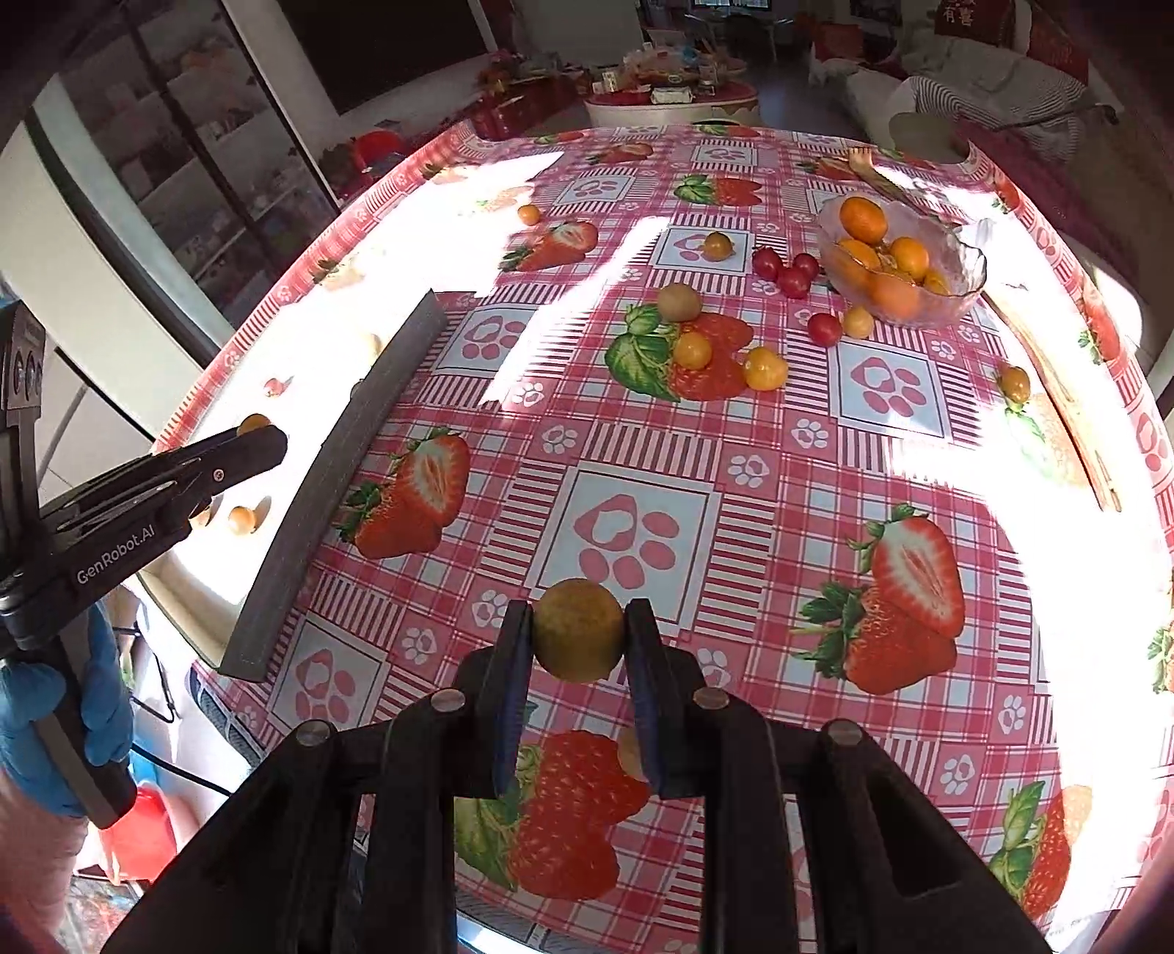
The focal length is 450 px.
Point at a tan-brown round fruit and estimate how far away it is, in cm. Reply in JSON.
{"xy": [577, 614], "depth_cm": 10.9}
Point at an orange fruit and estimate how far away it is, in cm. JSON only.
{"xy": [862, 216], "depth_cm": 21.4}
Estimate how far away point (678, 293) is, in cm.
24.2
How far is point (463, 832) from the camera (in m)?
0.15
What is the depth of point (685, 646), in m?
0.17
